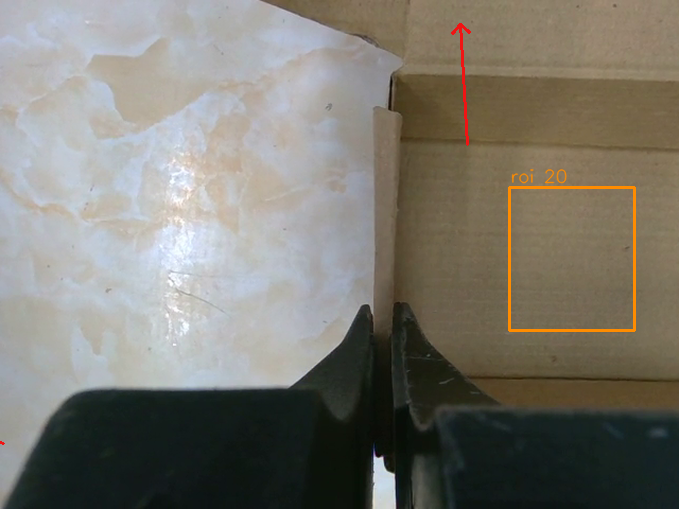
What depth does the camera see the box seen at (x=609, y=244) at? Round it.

~16 cm

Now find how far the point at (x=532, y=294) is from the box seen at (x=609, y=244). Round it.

~3 cm

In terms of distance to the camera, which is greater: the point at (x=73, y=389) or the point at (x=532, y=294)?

the point at (x=73, y=389)

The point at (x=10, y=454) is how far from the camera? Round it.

~21 cm

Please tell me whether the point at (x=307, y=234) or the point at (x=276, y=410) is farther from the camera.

the point at (x=307, y=234)

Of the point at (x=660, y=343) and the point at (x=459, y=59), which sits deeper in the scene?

the point at (x=660, y=343)

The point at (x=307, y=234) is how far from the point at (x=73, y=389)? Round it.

~12 cm

